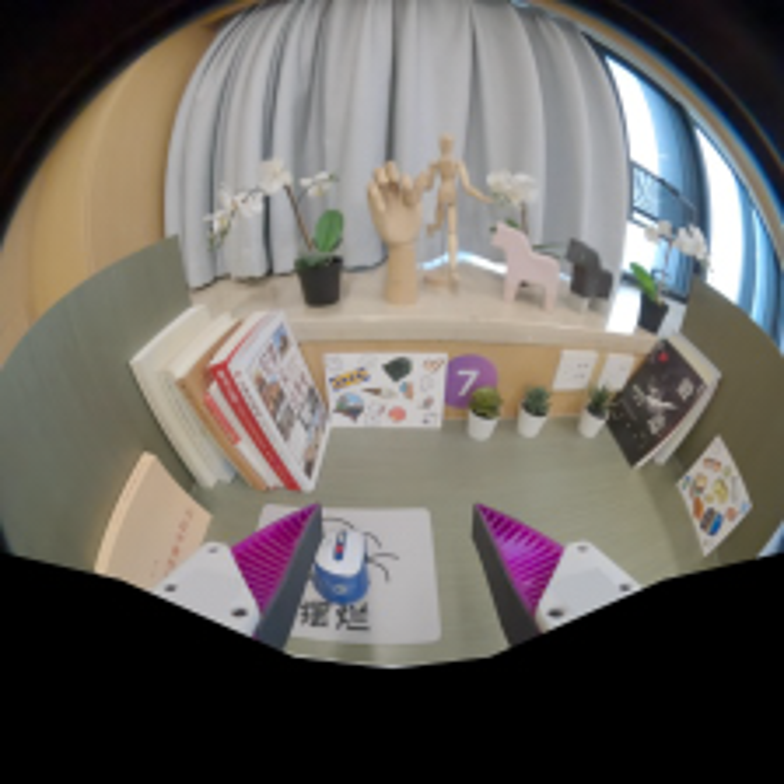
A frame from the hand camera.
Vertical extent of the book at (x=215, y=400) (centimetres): 19.7
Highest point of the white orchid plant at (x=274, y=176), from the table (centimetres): 46.0
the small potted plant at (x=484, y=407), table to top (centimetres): 8.9
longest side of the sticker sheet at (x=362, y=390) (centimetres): 20.7
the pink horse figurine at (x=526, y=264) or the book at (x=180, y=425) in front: book
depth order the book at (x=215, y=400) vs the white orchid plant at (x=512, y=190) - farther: white orchid plant
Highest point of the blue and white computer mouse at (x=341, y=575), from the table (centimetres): 4.1
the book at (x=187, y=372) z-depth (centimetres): 32.5
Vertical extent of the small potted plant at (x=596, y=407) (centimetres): 9.9
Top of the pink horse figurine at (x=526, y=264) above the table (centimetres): 34.4
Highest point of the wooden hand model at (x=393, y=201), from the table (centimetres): 43.0
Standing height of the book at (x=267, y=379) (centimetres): 23.6
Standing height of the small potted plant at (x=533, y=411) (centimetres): 9.1
